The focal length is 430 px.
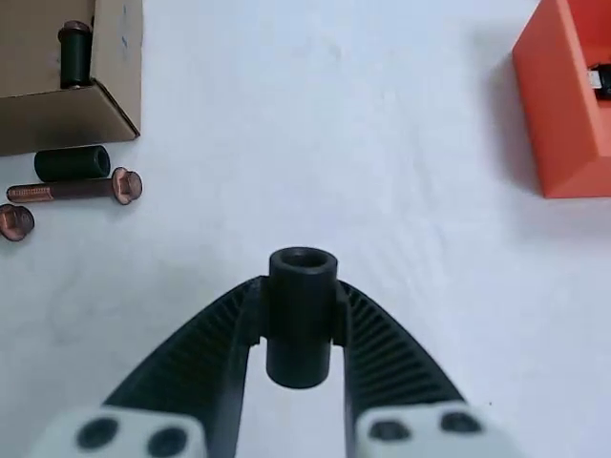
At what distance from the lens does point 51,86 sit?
0.268 m

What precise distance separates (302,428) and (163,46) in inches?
9.51

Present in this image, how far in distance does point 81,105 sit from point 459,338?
0.732 feet

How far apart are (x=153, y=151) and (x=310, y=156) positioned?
0.303ft

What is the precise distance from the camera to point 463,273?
0.222 meters

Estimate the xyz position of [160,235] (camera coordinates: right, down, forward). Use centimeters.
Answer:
(-8.3, 0.3, 23.5)

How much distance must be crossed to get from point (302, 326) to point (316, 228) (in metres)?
0.111

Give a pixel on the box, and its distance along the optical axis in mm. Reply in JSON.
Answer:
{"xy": [57, 114], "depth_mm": 226}

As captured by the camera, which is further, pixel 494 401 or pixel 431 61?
pixel 431 61

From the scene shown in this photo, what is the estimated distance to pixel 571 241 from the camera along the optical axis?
22.6 cm

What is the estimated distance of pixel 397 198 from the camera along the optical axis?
0.237 m

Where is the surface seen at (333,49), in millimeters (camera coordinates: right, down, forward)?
(12, -113, 271)

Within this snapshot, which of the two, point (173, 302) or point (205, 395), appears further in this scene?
point (173, 302)

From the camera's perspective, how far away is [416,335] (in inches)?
8.37

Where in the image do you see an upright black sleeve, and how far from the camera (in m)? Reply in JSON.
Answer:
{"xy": [303, 316], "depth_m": 0.125}

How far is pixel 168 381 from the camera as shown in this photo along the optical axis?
8.8cm

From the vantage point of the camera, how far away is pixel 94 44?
21.5 cm

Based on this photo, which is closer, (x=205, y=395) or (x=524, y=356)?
(x=205, y=395)

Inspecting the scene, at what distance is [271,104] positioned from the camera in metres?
0.260
